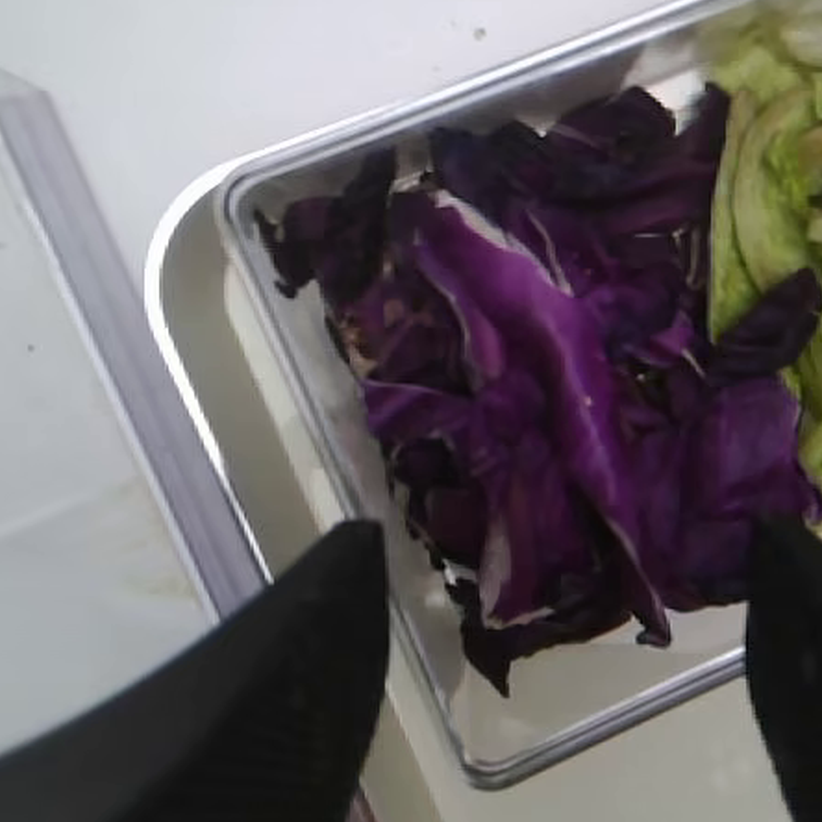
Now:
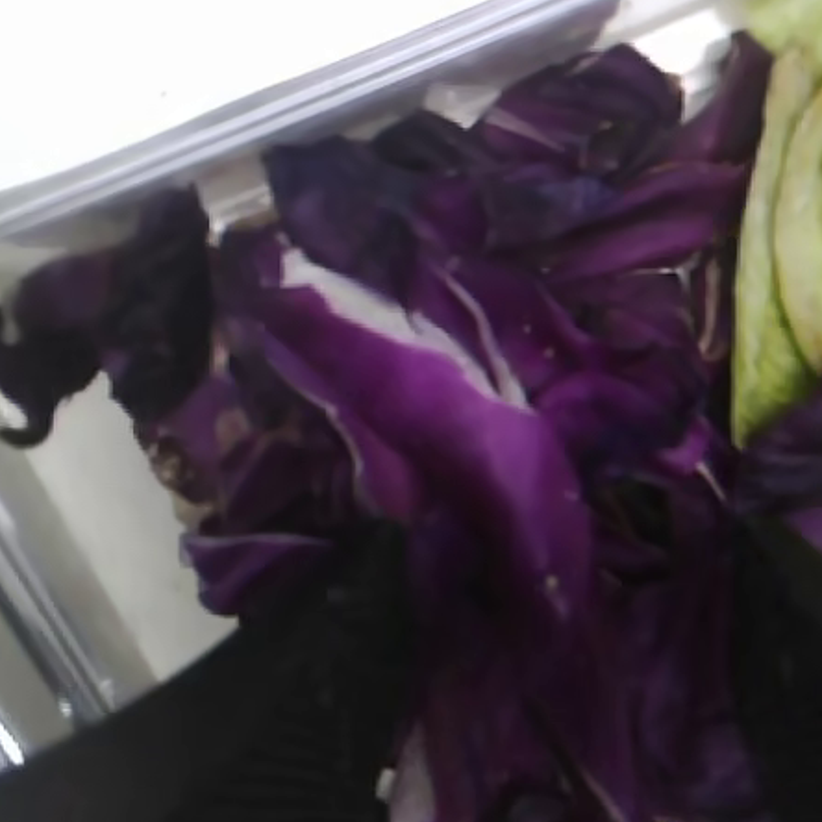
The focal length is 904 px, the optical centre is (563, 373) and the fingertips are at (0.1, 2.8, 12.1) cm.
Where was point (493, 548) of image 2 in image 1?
[550, 387]
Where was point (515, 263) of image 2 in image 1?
[569, 208]
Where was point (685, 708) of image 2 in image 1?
[679, 513]
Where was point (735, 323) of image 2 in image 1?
[709, 260]
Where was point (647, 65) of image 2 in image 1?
[652, 100]
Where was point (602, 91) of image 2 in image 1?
[623, 116]
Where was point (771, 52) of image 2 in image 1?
[729, 95]
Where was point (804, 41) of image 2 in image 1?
[750, 88]
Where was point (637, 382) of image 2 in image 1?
[643, 288]
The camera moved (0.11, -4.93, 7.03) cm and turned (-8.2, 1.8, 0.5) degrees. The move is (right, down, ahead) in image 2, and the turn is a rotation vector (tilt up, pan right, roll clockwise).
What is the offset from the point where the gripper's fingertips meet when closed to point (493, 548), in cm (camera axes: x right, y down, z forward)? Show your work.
Same point in image 1: (550, 387)
Lens distortion: small
With the camera's turn undone = (550, 387) rotated by (8.2, -1.8, -0.5) degrees = (521, 257)
Disparity in y = 257 - 548 = -291 px
Pixels from centre = 257 - 373 = -116 px
Depth = (focal length × move down - pixels from centre × move ahead) / disparity = (904 × (-4.93) - (-116) × 7.03) / (-291) = (-4456.72 - (-815.48)) / (-291) = -3641.24 / (-291) = 12.5 cm
Right of the camera = (x - centre x) × depth / focal length = (493 - 563) × 12.5 / 904 = -1.0 cm
Down from the camera = (y - centre y) × depth / focal length = (548 - 373) × 12.5 / 904 = 2.4 cm
From the fingertips = (right, down, depth) - fingertips = (-1.0, 2.4, 12.5) - (0.1, 2.8, 12.1) = (-1.1, -0.4, 0.4) cm
Would the fingertips close on that exact spot? maybe
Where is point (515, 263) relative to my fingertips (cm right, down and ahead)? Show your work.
Same point in image 1: (569, 208)
Lens distortion: small
With the camera's turn undone = (569, 208) rotated by (8.2, -1.8, -0.5) degrees = (538, 70)
Disparity in y = 70 - 263 = -193 px
Pixels from centre = 70 - 373 = -303 px
Depth = (focal length × move down - pixels from centre × move ahead) / disparity = (904 × (-4.93) - (-303) × 7.03) / (-193) = (-4456.72 - (-2130.09)) / (-193) = -2326.63 / (-193) = 12.1 cm
Right of the camera = (x - centre x) × depth / focal length = (515 - 563) × 12.1 / 904 = -0.6 cm
Down from the camera = (y - centre y) × depth / focal length = (263 - 373) × 12.1 / 904 = -1.5 cm
From the fingertips = (right, down, depth) - fingertips = (-0.6, -1.5, 12.1) - (0.1, 2.8, 12.1) = (-0.7, -4.3, 0.0) cm
Would the fingertips close on that exact spot? no
